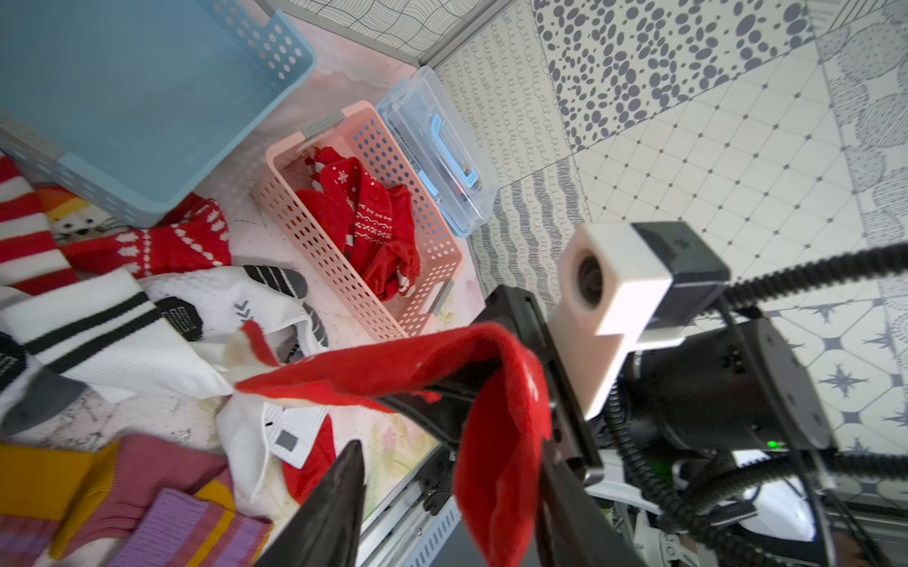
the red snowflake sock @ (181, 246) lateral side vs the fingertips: Left
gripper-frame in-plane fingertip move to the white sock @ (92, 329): Left 0.265m, down 0.053m
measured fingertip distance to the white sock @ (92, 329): 0.301m
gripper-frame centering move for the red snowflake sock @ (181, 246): Left 0.266m, down 0.031m
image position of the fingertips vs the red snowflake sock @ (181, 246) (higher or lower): Lower
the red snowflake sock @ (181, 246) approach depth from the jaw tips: 0.235m
